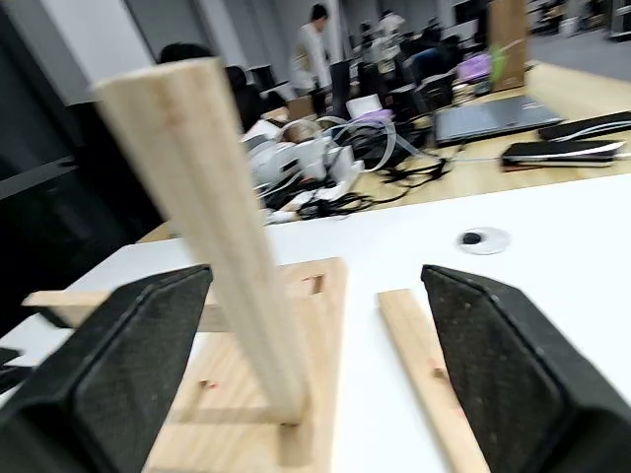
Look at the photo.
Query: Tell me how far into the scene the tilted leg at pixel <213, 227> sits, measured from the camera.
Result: around 12.0 centimeters
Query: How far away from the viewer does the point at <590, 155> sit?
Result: around 43.9 centimeters
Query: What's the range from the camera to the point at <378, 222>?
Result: around 46.5 centimeters
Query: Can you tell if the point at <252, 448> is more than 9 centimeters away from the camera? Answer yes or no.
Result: yes
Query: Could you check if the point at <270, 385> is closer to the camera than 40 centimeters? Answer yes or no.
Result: yes
